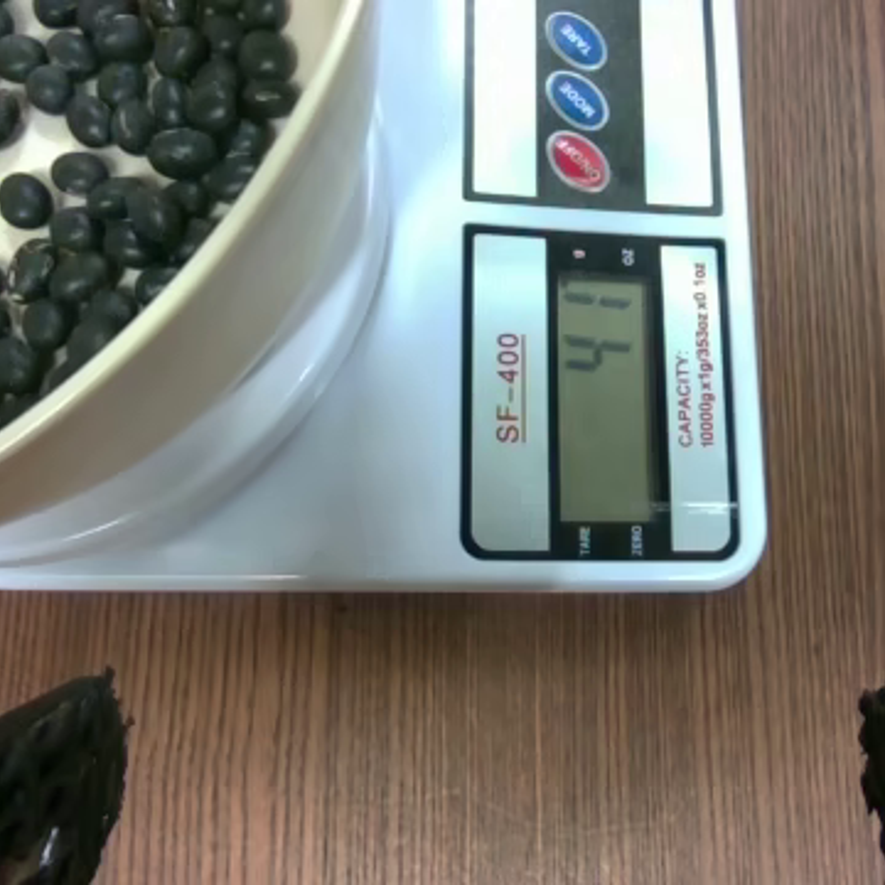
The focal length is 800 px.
**How big is the sideways gap from the hand to the scale located at x=389, y=468, and which way?**
left by 2.3cm

**What's the left-right, up-down, front-back correction to get the jaws on the bowl located at x=143, y=369?**
left by 3.5cm, then up by 4.4cm, then forward by 0.2cm

**What's the remaining forward stroke to the scale located at x=389, y=468?**
6.6cm

